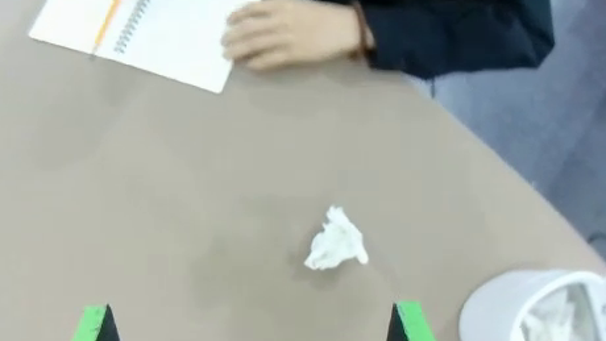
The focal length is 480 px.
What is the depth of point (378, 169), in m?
0.533
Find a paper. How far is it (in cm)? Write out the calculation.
Pixel: (337, 244)
Edges: (329, 208), (337, 265)
Size in pixels = sqrt((337 - 329)^2 + (265 - 208)^2) = 58 px
Actual size: about 6.1 cm
Depth = focal length * actual size / size in pixels = 480 * 6.1 / 58 = 50.5 cm
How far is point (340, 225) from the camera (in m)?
0.514
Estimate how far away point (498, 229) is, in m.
0.529
